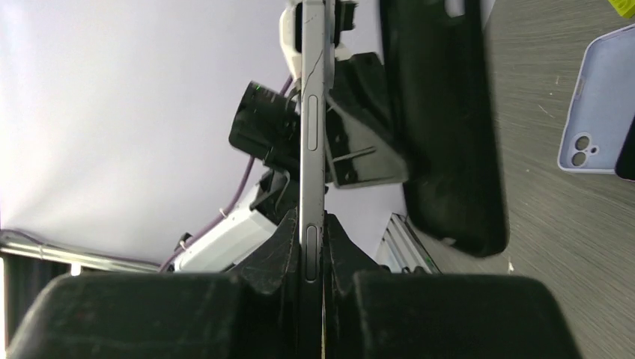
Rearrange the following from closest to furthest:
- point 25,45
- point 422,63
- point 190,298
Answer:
point 190,298
point 422,63
point 25,45

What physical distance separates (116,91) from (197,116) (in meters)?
0.171

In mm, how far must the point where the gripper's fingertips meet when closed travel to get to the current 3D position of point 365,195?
671

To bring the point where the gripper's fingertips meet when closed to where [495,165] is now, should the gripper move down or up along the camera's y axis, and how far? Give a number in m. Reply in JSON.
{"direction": "up", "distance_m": 0.024}

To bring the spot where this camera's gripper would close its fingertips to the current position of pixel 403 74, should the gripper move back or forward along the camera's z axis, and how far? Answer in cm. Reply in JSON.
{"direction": "forward", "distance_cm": 3.3}

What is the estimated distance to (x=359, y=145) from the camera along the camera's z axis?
0.224 meters

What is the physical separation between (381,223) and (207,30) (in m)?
0.600

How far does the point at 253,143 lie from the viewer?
0.337 meters

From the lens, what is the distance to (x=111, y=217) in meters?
0.777

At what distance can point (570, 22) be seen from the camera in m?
0.406

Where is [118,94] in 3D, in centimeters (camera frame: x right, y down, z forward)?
(-42.8, -18.4, 68.4)

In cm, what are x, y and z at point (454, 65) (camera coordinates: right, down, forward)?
(6.2, -5.4, 14.9)

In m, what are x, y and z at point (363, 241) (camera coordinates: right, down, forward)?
(0.116, 0.159, 0.853)

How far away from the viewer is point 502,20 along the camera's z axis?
552 mm

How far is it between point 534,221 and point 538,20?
298 mm

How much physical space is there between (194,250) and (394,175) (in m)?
0.340

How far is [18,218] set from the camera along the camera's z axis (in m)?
0.763

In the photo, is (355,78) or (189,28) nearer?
(355,78)

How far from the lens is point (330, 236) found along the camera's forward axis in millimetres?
105

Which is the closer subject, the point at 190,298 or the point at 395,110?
the point at 190,298

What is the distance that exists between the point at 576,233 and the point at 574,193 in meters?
0.044

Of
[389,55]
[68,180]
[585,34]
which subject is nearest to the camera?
[389,55]

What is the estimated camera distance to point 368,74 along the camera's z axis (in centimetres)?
24.4

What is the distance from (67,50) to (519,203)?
855mm

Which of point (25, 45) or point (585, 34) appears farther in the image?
point (25, 45)

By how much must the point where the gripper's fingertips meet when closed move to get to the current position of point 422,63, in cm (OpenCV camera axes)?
(5.7, -7.8, 1.9)

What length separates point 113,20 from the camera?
2.085 feet
